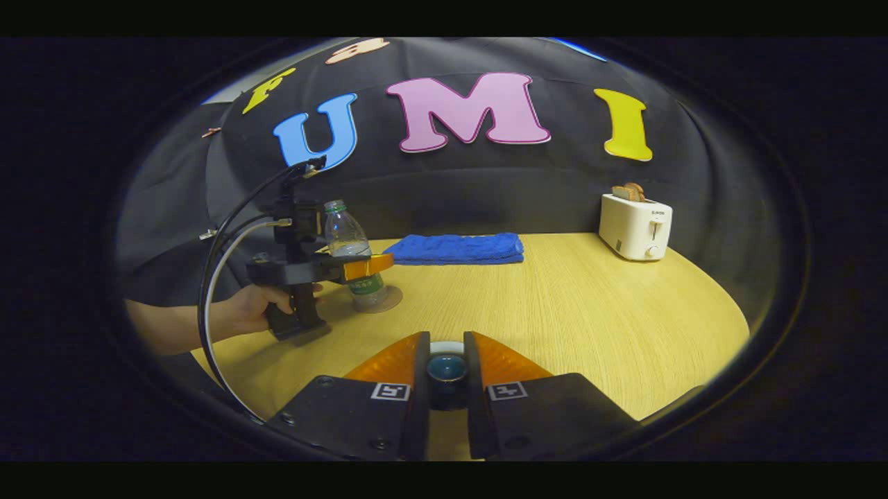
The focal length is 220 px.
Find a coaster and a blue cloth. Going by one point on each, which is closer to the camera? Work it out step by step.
Coaster: at (393, 299), depth ≈ 41.1 cm
Blue cloth: at (420, 250), depth ≈ 58.7 cm
Compare the depths: 41.1 < 58.7
Closer: coaster
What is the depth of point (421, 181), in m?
0.584
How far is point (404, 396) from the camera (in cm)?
6.4
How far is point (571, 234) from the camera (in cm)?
63.5
